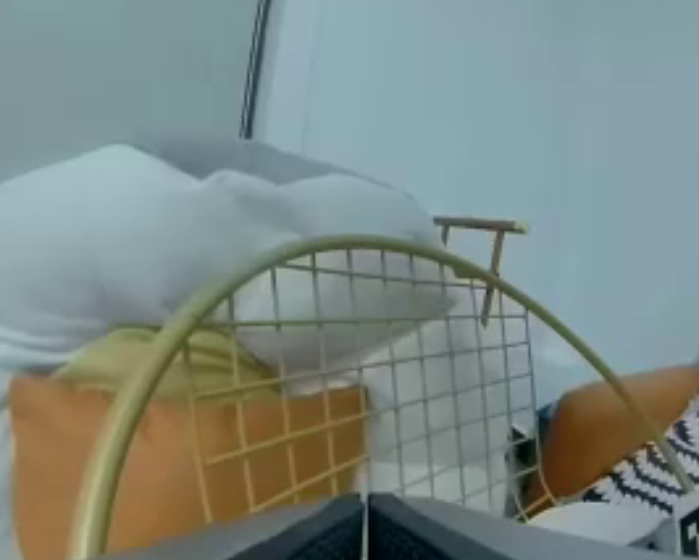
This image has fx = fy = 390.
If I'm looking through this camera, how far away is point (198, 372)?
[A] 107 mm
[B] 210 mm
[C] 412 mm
C
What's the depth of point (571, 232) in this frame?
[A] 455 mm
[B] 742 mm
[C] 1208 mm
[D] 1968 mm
C
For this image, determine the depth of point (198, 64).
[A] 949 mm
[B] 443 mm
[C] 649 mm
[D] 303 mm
A
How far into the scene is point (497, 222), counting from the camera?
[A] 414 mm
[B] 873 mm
B
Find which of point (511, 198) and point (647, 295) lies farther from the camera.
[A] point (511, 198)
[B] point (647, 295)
A
